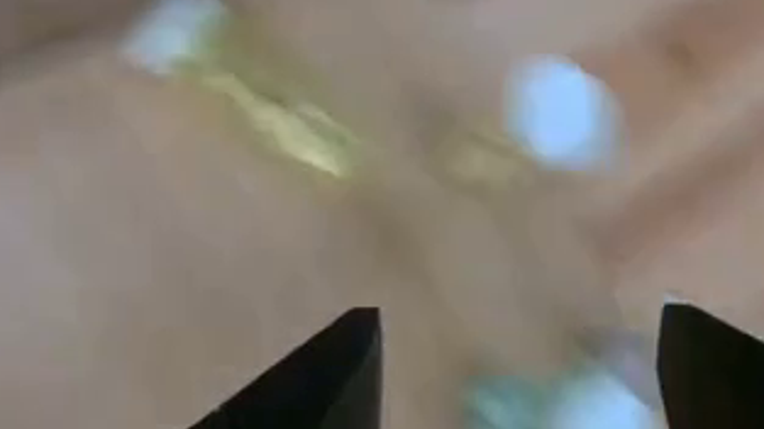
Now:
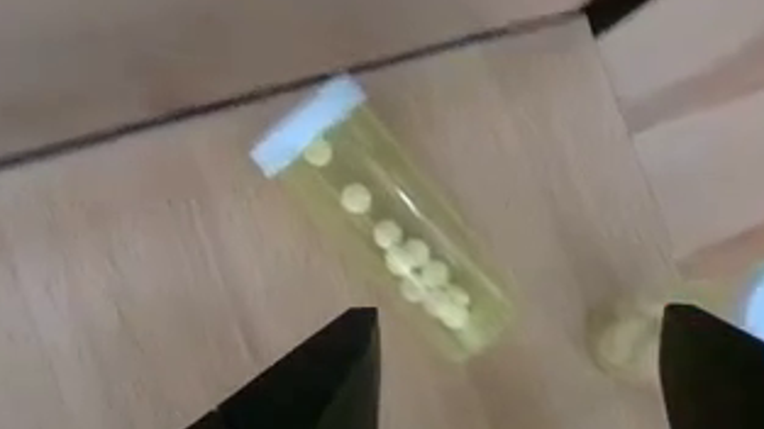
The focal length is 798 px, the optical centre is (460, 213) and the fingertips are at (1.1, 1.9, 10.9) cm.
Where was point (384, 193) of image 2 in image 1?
[245, 73]
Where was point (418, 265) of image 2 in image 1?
[286, 125]
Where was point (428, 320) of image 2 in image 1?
[299, 162]
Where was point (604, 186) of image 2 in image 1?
[422, 41]
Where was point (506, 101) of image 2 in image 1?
out of view
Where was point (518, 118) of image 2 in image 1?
out of view
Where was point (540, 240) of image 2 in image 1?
[378, 90]
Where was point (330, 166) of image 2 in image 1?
[199, 58]
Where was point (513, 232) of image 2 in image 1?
[356, 87]
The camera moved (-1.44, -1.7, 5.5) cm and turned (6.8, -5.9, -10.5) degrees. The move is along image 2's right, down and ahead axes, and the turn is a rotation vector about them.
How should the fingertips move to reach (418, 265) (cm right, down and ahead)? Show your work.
Match in image 1: (286, 125)
Lens distortion: small
Corrected for the turn = (286, 125) rotated by (-6.8, 5.9, 10.5) degrees = (381, 198)
Disparity in y = 198 - 265 = -67 px
Pixels from centre = 198 - 213 = -15 px
Depth = (focal length * move down - pixels from centre * move ahead) / disparity = (798 * (-1.7) - (-15) * 5.5) / (-67) = (-1356.6 - (-82.5)) / (-67) = -1274.1 / (-67) = 19.0 cm
Right of the camera = (x - centre x) * depth / focal length = (418 - 460) * 19.0 / 798 = -1.0 cm
Down from the camera = (y - centre y) * depth / focal length = (265 - 213) * 19.0 / 798 = 1.2 cm
From the fingertips = (right, down, depth) - fingertips = (-1.0, 1.2, 19.0) - (1.1, 1.9, 10.9) = (-2.1, -0.7, 8.1) cm
Between the fingers? no
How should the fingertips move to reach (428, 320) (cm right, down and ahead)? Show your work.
Match in image 1: (299, 162)
Lens distortion: small
Corrected for the turn = (299, 162) rotated by (-6.8, 5.9, 10.5) degrees = (386, 236)
Disparity in y = 236 - 320 = -84 px
Pixels from centre = 236 - 213 = 23 px
Depth = (focal length * move down - pixels from centre * move ahead) / disparity = (798 * (-1.7) - 23 * 5.5) / (-84) = (-1356.6 - 126.5) / (-84) = -1483.1 / (-84) = 17.7 cm
Right of the camera = (x - centre x) * depth / focal length = (428 - 460) * 17.7 / 798 = -0.7 cm
Down from the camera = (y - centre y) * depth / focal length = (320 - 213) * 17.7 / 798 = 2.4 cm
From the fingertips = (right, down, depth) - fingertips = (-0.7, 2.4, 17.7) - (1.1, 1.9, 10.9) = (-1.8, 0.5, 6.8) cm
Between the fingers? no
